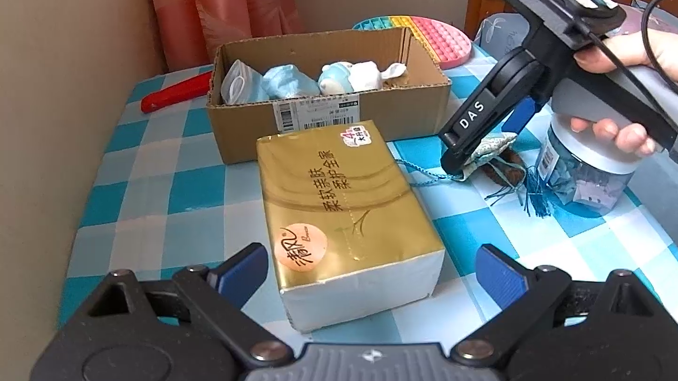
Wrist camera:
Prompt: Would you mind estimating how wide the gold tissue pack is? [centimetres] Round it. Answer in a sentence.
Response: It's about 9 cm across.

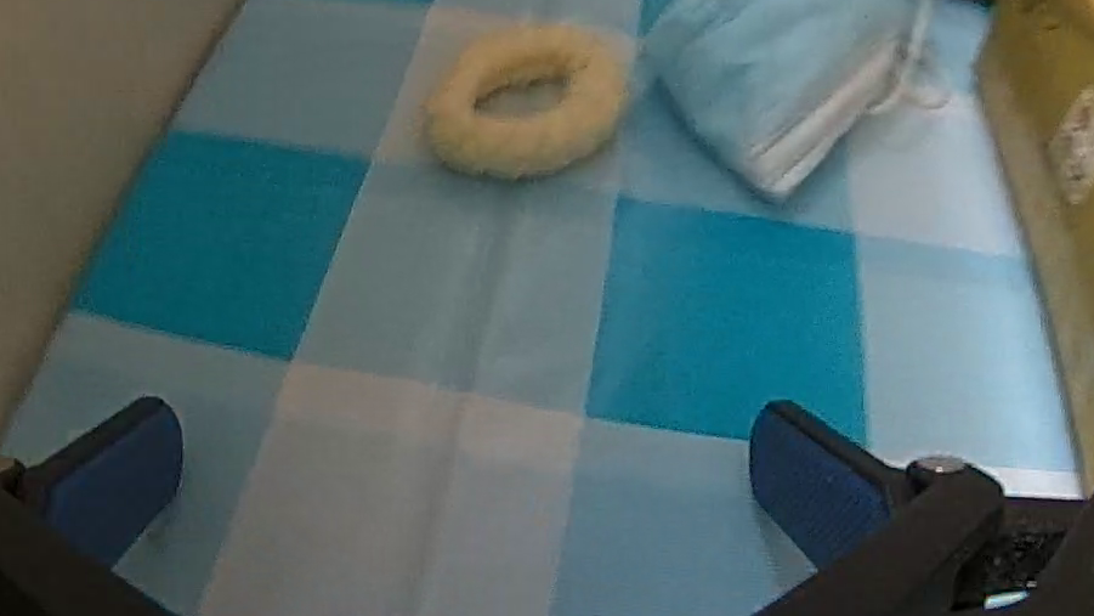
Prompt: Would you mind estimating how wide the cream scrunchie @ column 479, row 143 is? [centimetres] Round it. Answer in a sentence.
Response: It's about 4 cm across.

